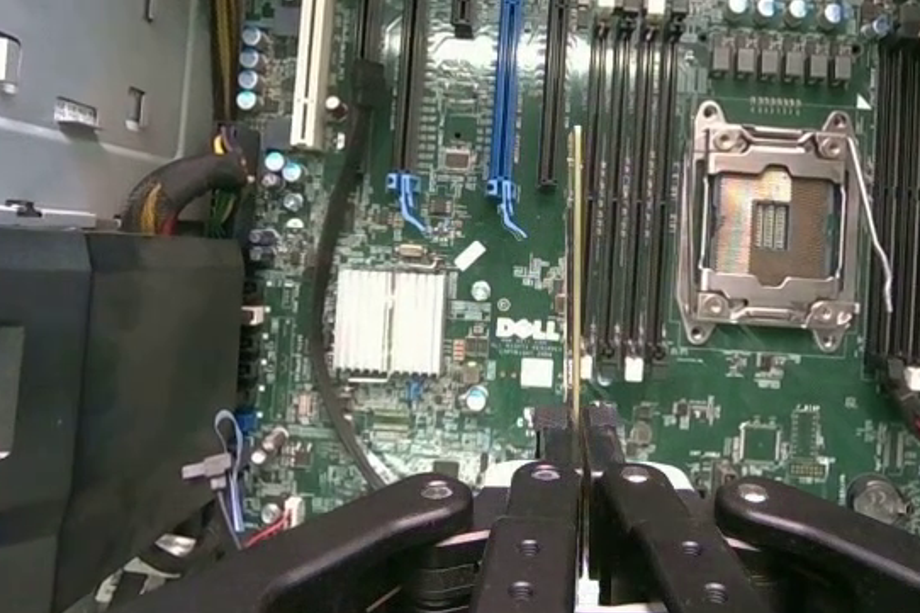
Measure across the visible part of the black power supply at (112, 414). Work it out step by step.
Physical size ≈ 9.9 cm
Edge pixels: (112, 231), (112, 574)
Size in pixels = 574 - 231 = 343 px
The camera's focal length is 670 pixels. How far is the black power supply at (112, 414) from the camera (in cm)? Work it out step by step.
Distance from the camera = focal length · physical size / size in pixels = 670 · 9.9 / 343 = 19.3 cm
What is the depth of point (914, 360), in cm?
27.0
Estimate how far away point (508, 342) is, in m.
0.284
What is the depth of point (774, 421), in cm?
28.3
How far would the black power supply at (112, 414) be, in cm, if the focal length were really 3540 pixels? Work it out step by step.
Distance from the camera = focal length · physical size / size in pixels = 3540 · 9.9 / 343 = 102.2 cm
